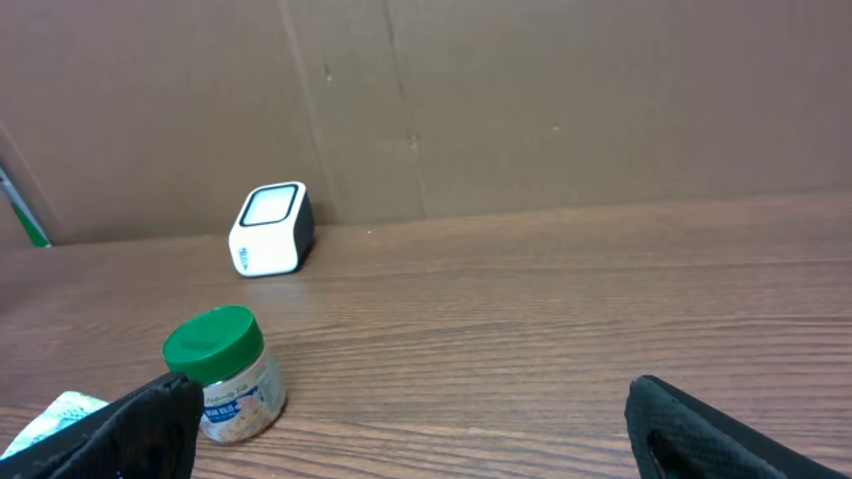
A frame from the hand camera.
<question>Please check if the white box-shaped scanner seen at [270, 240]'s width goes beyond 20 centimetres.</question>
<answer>No.</answer>
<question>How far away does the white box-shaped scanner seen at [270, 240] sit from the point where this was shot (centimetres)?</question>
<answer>54.9</answer>
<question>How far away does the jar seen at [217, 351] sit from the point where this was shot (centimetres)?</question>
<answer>29.4</answer>
